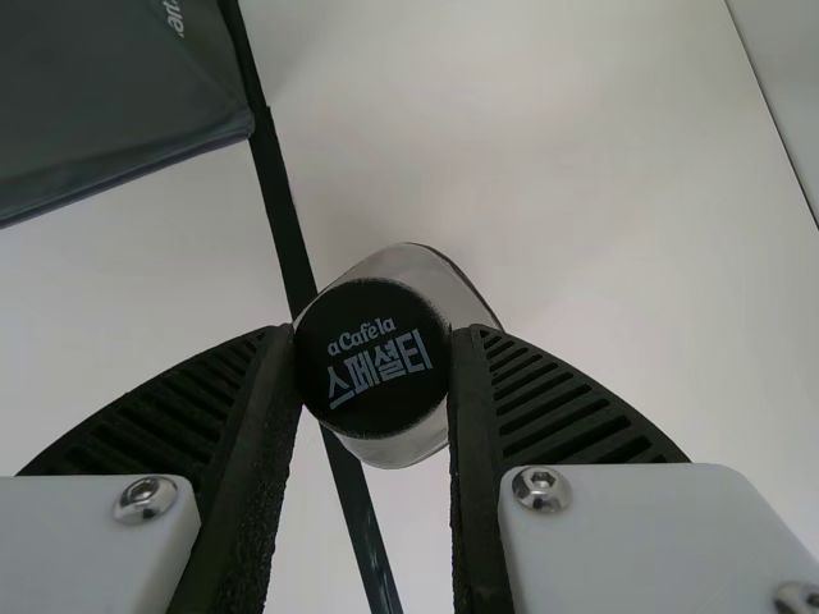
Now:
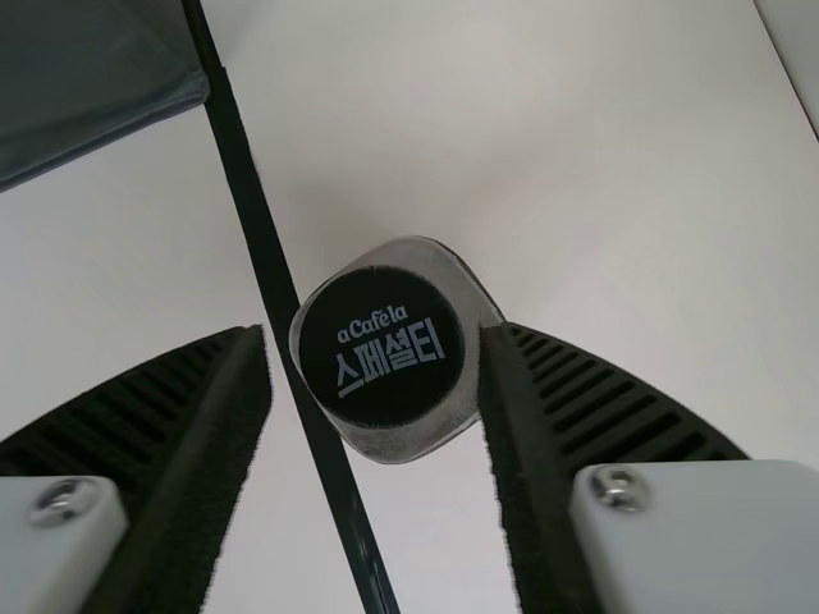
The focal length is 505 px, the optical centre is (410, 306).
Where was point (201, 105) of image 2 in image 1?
[246, 140]
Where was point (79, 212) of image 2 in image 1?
[128, 231]
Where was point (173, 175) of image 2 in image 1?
[216, 202]
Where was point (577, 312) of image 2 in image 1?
[583, 351]
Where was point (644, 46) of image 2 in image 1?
[655, 110]
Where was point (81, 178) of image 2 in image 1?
[131, 199]
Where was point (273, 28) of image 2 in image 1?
[316, 73]
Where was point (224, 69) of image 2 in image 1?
[269, 109]
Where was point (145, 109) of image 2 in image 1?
[195, 141]
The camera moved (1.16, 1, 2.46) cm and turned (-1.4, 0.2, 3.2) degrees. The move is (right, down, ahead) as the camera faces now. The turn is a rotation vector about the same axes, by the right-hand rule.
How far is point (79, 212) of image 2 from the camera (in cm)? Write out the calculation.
In image 1: (128, 231)
Lens distortion: small
Corrected for the turn = (128, 231) rotated by (1.4, -0.2, -3.2) degrees = (121, 234)
Parallax in x = 121 - 79 = 42 px
Pixels from centre = 121 - 410 = -289 px
Depth = (focal length × move right - pixels from centre × move ahead) / parallax = (505 × 1.16 - (-289) × 2.46) / 42 = (585.8 - (-710.94)) / 42 = 1296.74 / 42 = 30.9 cm
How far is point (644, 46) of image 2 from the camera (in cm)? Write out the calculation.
In image 1: (655, 110)
Lens distortion: small
Corrected for the turn = (655, 110) rotated by (1.4, -0.2, -3.2) degrees = (644, 83)
Parallax in y = 83 - 46 = 37 px
Pixels from centre = 83 - 306 = -223 px
Depth = (focal length × move down - pixels from centre × move ahead) / parallax = (505 × 1 - (-223) × 2.46) / 37 = (505 - (-548.58)) / 37 = 1053.58 / 37 = 28.5 cm
